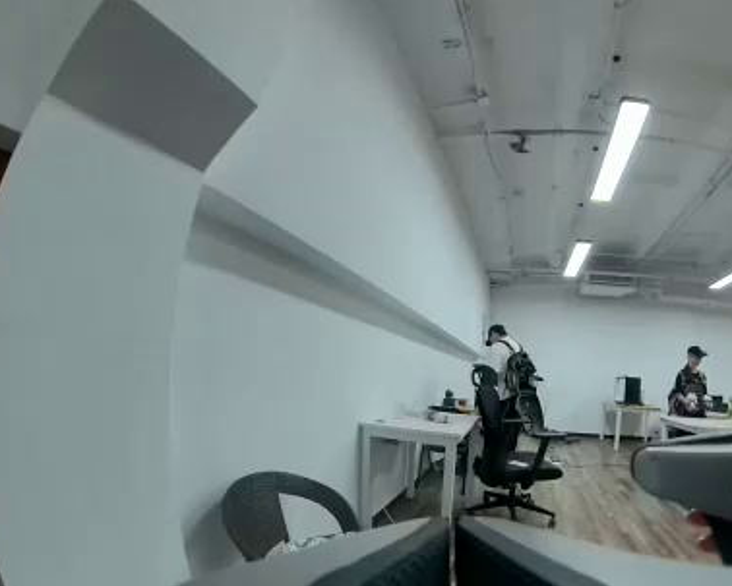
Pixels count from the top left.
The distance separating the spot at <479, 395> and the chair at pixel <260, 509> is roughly 5 ft.
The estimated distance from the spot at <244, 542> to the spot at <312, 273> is 4 ft.
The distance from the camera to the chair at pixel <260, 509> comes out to 3 ft.
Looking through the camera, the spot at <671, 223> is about 9 ft away.
